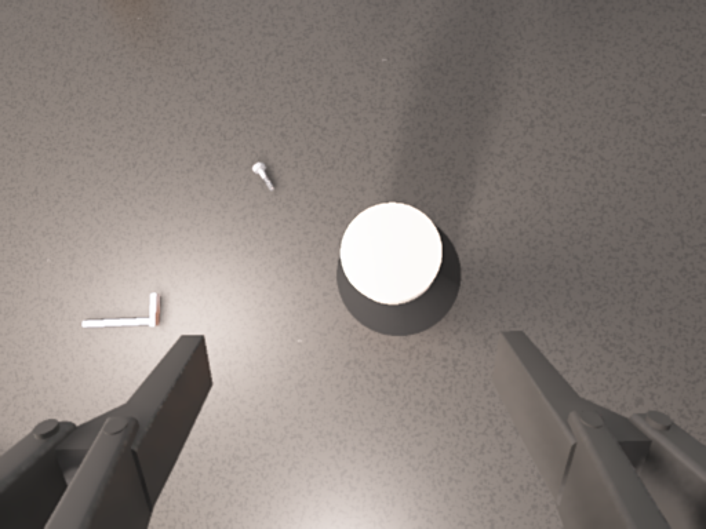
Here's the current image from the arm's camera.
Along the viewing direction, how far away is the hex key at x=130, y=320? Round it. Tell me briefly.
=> That's 31 cm.
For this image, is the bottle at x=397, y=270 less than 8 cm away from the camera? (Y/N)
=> N
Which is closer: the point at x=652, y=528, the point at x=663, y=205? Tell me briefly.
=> That would be the point at x=652, y=528.
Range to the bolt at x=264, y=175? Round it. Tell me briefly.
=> It's roughly 31 cm from the lens.
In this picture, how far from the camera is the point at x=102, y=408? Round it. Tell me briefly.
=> Somewhere near 31 cm.
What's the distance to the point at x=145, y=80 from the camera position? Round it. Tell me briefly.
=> Somewhere near 35 cm.
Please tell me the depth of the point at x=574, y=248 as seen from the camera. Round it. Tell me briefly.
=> 27 cm from the camera.
